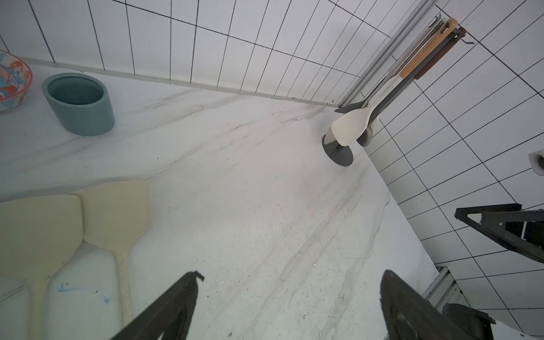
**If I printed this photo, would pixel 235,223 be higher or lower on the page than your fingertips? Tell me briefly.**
Pixel 235,223 is higher in the photo.

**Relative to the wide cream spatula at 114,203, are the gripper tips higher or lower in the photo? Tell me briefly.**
The gripper tips are lower in the photo.

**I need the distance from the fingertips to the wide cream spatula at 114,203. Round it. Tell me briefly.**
32 centimeters.

